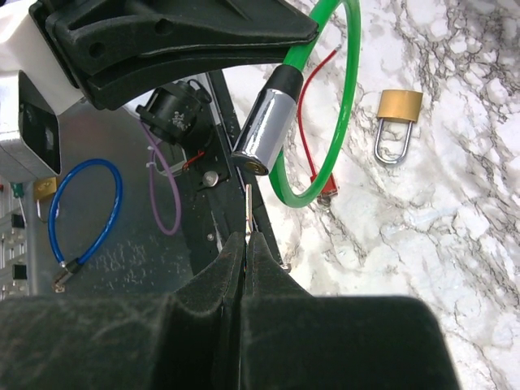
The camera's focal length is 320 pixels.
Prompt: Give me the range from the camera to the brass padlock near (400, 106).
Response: 46.1 cm

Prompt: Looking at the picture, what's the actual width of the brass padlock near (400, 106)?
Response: 4.7 cm

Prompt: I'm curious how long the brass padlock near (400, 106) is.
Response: 11.1 cm

